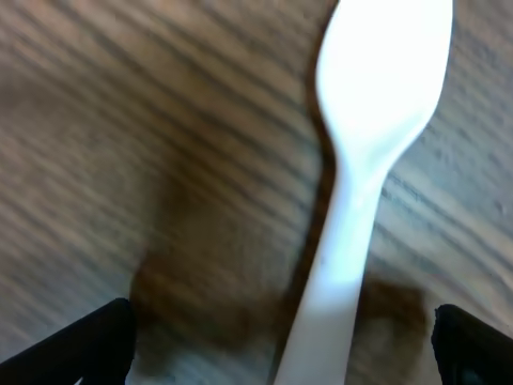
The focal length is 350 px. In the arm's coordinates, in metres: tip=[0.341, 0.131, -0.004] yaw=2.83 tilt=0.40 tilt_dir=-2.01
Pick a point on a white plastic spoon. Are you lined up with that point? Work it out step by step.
White plastic spoon: pixel (373, 127)
Going straight down, the gripper lands at: (283, 310)
Gap right in the image: about 0.023 m
Gap up in the image: about 0.052 m
Image right, in the arm's axes = (cos(yaw), sin(yaw)) = (cos(2.83), sin(2.83)) = (-0.952, 0.307)
Image up, in the arm's axes = (-sin(yaw), cos(yaw)) = (-0.307, -0.952)
Move = gap right * image right + gap up * image up = 0.023 * (-0.952, 0.307) + 0.052 * (-0.307, -0.952) = (-0.038, -0.042) m
Target = tip + move = (0.341, 0.131) + (-0.038, -0.042) = (0.303, 0.089) m
Length of the move = sqrt((-0.038)^2 + (-0.042)^2) = 0.057 m
Lined up (within 0.02 m)? 0.057 >= 0.02, so no
